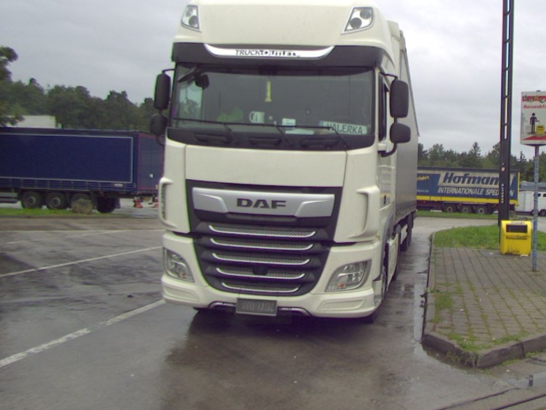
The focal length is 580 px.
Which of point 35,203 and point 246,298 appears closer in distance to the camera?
point 246,298

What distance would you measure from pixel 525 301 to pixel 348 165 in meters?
3.62

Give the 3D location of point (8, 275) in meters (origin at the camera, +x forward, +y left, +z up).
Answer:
(10.17, 4.27, -1.12)

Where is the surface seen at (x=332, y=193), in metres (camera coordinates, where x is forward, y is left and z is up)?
(6.02, -0.62, 0.12)

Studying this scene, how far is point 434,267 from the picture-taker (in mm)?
11190

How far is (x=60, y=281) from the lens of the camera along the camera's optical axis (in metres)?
9.68

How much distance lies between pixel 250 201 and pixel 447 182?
4257 centimetres

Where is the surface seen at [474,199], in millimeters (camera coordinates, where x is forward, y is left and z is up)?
(45753, -16655, 466)

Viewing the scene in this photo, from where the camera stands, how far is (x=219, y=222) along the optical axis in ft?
21.3

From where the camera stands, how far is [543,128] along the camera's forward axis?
420 inches

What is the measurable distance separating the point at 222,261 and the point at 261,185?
929 millimetres

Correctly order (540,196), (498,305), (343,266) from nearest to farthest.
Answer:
1. (343,266)
2. (498,305)
3. (540,196)

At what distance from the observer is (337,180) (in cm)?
605

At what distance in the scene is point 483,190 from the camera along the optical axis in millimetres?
45521

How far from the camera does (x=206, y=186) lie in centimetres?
639

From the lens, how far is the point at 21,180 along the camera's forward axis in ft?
98.9

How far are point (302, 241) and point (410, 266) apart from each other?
6816mm

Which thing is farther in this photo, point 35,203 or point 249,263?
point 35,203

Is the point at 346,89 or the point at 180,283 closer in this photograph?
the point at 180,283

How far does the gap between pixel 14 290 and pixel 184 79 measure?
172 inches

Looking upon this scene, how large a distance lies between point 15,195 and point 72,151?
365 cm

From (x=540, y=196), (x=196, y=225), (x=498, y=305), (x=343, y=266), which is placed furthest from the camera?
(x=540, y=196)

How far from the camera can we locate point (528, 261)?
11915 mm
